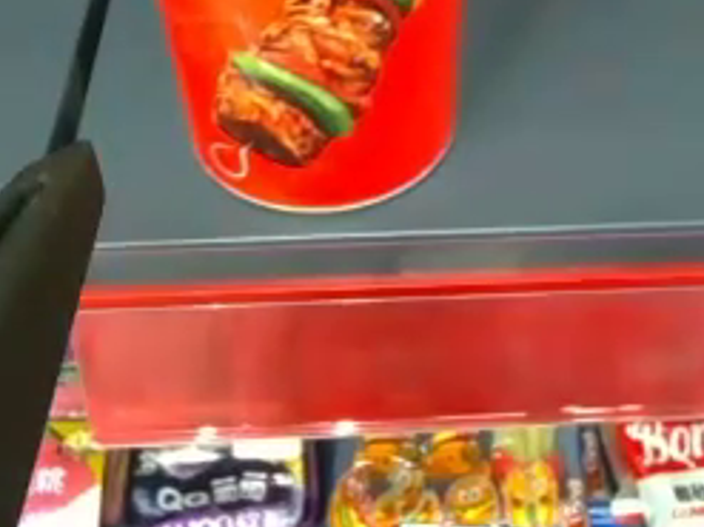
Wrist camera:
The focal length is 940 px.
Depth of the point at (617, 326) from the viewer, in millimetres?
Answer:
~207 mm
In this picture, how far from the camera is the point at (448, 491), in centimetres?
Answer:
~56.3 cm
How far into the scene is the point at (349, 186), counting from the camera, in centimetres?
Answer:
~20.8 cm
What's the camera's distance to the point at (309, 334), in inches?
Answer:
~8.2 in
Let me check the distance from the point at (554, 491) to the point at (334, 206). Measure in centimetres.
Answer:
~39.9 cm
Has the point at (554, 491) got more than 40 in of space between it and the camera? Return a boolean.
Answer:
false
